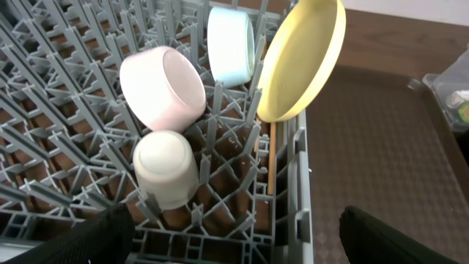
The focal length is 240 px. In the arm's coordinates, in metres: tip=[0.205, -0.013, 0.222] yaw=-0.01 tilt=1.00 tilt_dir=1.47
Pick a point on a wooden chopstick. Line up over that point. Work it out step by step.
Wooden chopstick: at (271, 157)
Going straight down, the gripper lands at: (207, 254)
Error right in the picture ≈ 0.083 m
Error up in the picture ≈ 0.127 m
Picture right, in the arm's axes = (cos(yaw), sin(yaw)) = (cos(-0.01), sin(-0.01)) = (1.000, -0.010)
Picture up, in the arm's axes = (-sin(yaw), cos(yaw)) = (0.010, 1.000)
Move = error right × picture right + error up × picture up = 0.083 × (1.000, -0.010) + 0.127 × (0.010, 1.000) = (0.084, 0.126) m
New position = tip + move = (0.205, -0.013) + (0.084, 0.126) = (0.289, 0.113) m
Distance to move = √(0.084² + 0.126²) = 0.151 m
Lined up to begin with (within 0.02 m)? 0.151 ≥ 0.02, so no
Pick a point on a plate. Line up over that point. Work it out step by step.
Plate: at (302, 61)
Going straight down, the gripper lands at: (207, 254)
Error right in the picture ≈ 0.113 m
Error up in the picture ≈ 0.241 m
Picture right, in the arm's axes = (cos(yaw), sin(yaw)) = (cos(-0.01), sin(-0.01)) = (1.000, -0.010)
Picture up, in the arm's axes = (-sin(yaw), cos(yaw)) = (0.010, 1.000)
Move = error right × picture right + error up × picture up = 0.113 × (1.000, -0.010) + 0.241 × (0.010, 1.000) = (0.115, 0.240) m
New position = tip + move = (0.205, -0.013) + (0.115, 0.240) = (0.320, 0.227) m
Distance to move = √(0.115² + 0.240²) = 0.266 m
Lined up to begin with (within 0.02 m)? 0.266 ≥ 0.02, so no
